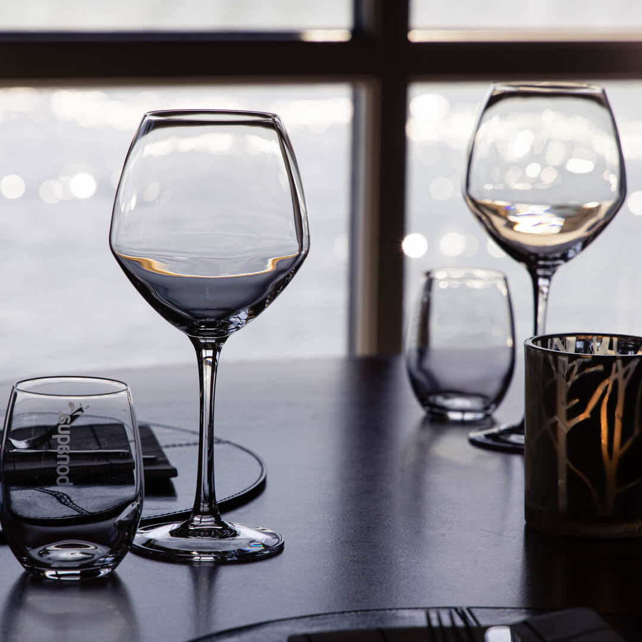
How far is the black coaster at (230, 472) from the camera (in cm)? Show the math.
Edge pixels: (144, 470), (267, 470)
Real size: about 6.9 cm
Apparent size = 267 - 144 = 123 px
Focal length: about 2320 px
Depth = focal length * real size / apparent size = 2320 * 6.9 / 123 = 130.1 cm
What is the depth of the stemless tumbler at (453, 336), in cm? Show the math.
Edge pixels: (459, 269), (459, 421)
Real size: about 10.0 cm
Apparent size = 421 - 269 = 152 px
Depth = focal length * real size / apparent size = 2320 * 10.0 / 152 = 152.6 cm
